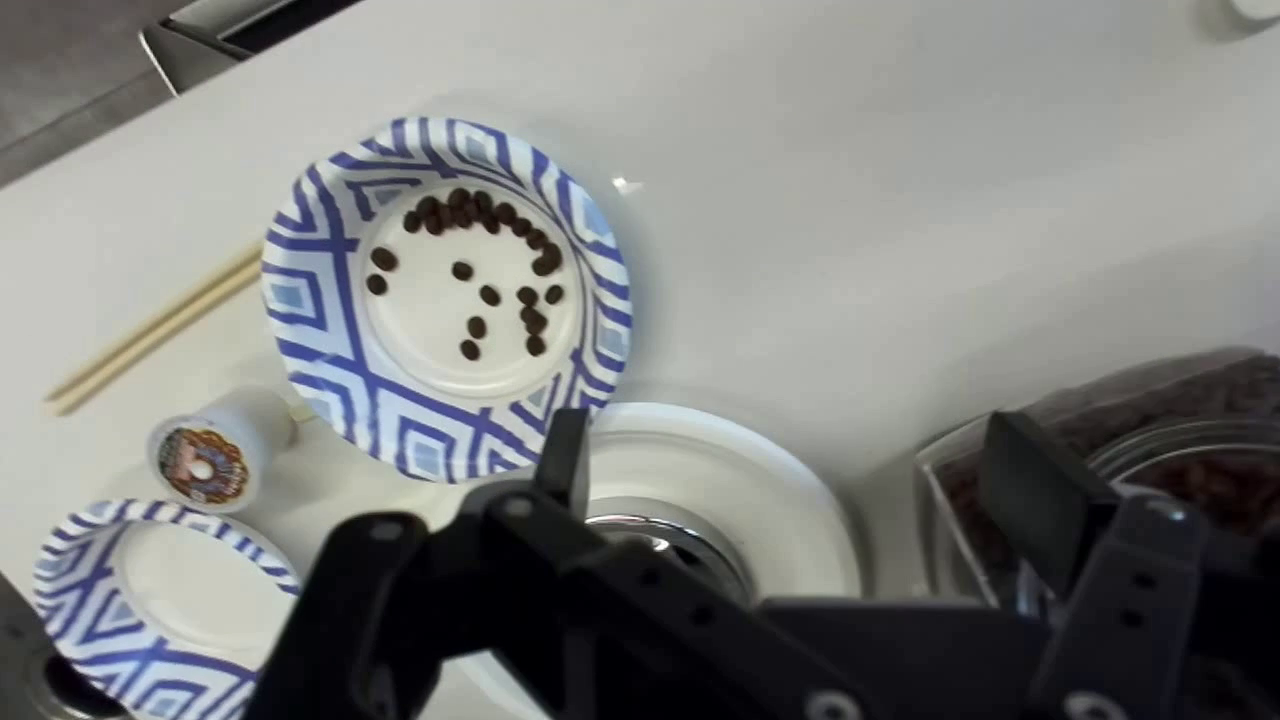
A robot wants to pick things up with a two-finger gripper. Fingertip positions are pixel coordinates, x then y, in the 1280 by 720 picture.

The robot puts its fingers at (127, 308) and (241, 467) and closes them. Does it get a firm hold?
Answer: No

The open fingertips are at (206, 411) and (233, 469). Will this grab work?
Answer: No

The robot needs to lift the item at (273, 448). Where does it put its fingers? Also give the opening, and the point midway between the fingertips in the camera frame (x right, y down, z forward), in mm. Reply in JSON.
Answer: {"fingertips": [[178, 381], [294, 489]], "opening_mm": 73, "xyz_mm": [-195, 36, 352]}

